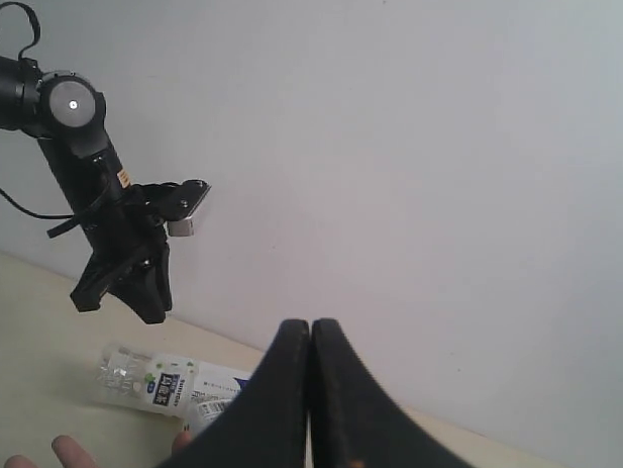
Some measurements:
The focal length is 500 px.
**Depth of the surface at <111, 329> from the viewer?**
72.1cm.

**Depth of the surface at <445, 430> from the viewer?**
71.5cm.

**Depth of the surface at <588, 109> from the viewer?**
60.4cm.

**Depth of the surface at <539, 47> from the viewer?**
60.2cm.

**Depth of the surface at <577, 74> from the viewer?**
59.9cm.

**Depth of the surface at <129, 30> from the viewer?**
71.9cm.

